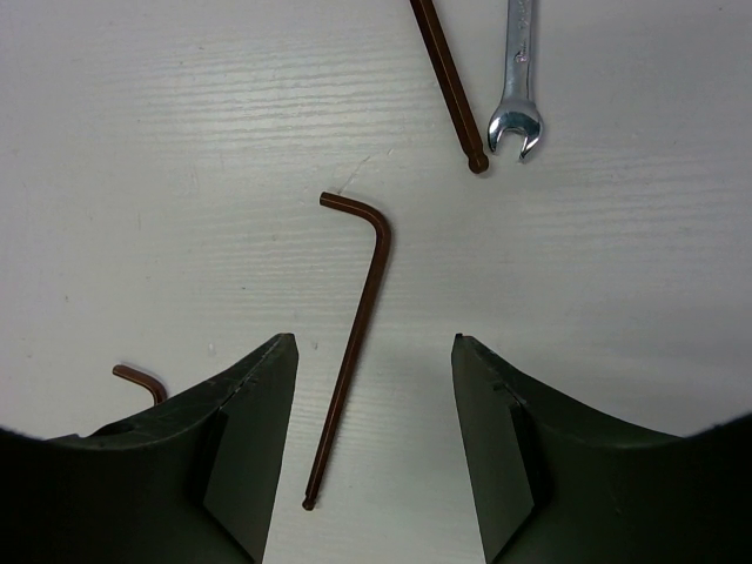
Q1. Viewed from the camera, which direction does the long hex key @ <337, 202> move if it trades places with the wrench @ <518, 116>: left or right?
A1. right

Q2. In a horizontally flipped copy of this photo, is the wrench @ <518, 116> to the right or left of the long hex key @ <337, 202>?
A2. left

